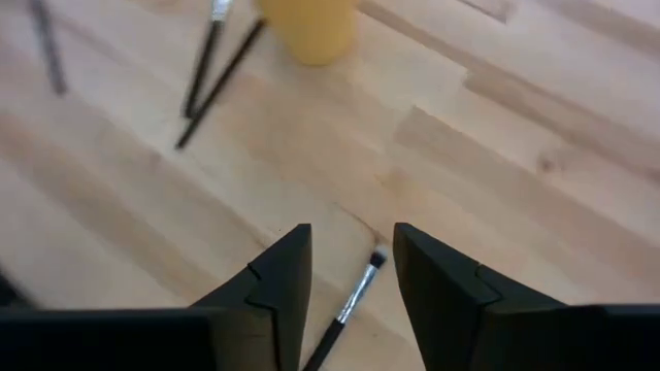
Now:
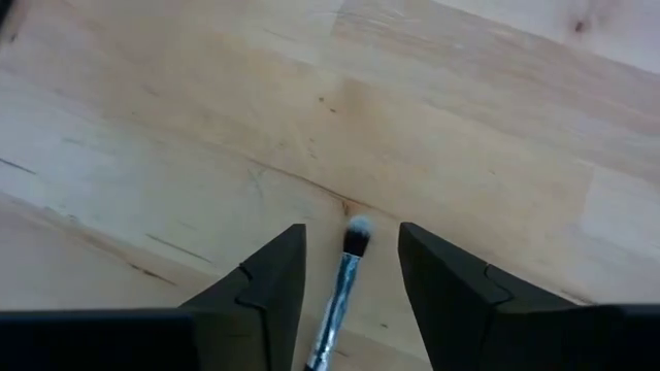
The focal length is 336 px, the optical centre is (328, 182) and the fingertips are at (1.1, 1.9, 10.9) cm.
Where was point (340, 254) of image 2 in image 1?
[366, 265]
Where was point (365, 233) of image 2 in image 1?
[385, 255]
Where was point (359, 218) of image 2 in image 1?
[382, 246]
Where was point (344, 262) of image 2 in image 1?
[367, 268]
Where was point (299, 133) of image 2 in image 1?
[359, 192]
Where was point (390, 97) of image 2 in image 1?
[418, 184]
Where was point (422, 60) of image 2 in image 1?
[444, 166]
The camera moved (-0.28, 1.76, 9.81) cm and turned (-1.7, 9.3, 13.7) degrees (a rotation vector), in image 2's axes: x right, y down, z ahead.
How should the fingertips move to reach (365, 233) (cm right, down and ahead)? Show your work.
Match in image 1: (385, 255)
Lens distortion: small
Without the rotation = (385, 255) rotated by (1.7, -9.3, -13.7) degrees = (344, 235)
Shift in x = 344 − 365 = -21 px
Pixels from centre = 344 − 328 = 16 px
Depth = (focal length × move right − pixels from centre × move ahead) / shift = (336 × (-0.28) − 16 × 9.81) / (-21) = (-94.08 − 156.96) / (-21) = -251.04 / (-21) = 12.0 cm
Right of the camera = (x − centre x) × depth / focal length = (365 − 328) × 12.0 / 336 = 1.3 cm
Down from the camera = (y − centre y) × depth / focal length = (233 − 182) × 12.0 / 336 = 1.8 cm
From the fingertips = (right, down, depth) − fingertips = (1.3, 1.8, 12.0) − (1.1, 1.9, 10.9) = (0.2, -0.1, 1.1) cm
Between the fingers? maybe
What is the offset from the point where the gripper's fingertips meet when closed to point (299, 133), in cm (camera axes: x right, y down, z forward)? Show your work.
Match in image 1: (359, 192)
Lens distortion: small
Without the rotation = (359, 192) rotated by (1.7, -9.3, -13.7) degrees = (305, 181)
Shift in y = 181 − 133 = 48 px
Pixels from centre = 181 − 182 = -1 px
Depth = (focal length × move down − pixels from centre × move ahead) / shift = (336 × 1.76 − (-1) × 9.81) / 48 = (591.36 − (-9.81)) / 48 = 601.17 / 48 = 12.5 cm
Right of the camera = (x − centre x) × depth / focal length = (299 − 328) × 12.5 / 336 = -1.1 cm
Down from the camera = (y − centre y) × depth / focal length = (133 − 182) × 12.5 / 336 = -1.8 cm
From the fingertips = (right, down, depth) − fingertips = (-1.1, -1.8, 12.5) − (1.1, 1.9, 10.9) = (-2.2, -3.7, 1.6) cm
Between the fingers? no
